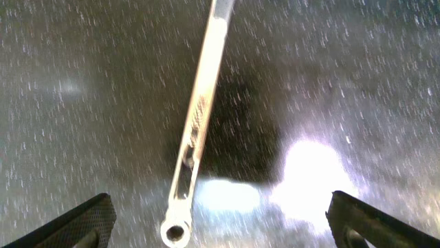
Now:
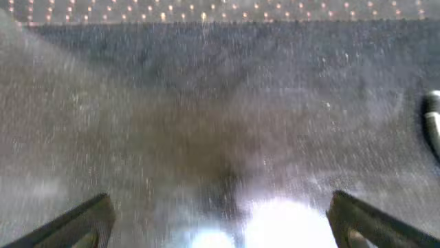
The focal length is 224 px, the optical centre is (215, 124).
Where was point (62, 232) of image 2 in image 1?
on the gripper
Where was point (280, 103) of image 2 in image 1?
out of view
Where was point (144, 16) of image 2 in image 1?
out of view
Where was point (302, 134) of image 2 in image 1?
out of view
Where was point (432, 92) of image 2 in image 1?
out of view
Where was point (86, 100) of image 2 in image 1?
out of view
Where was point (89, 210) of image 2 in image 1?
on the gripper
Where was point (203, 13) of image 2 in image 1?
out of view
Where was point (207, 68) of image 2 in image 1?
out of view
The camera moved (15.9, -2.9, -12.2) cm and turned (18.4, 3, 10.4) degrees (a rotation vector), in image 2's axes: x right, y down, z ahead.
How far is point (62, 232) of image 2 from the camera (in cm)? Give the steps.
In image 1: it moves with the camera, so can't triangulate
Estimated depth ≈ 7.2 cm
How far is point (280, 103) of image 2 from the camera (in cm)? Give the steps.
In image 1: out of view, so can't triangulate
Estimated depth ≈ 26.3 cm
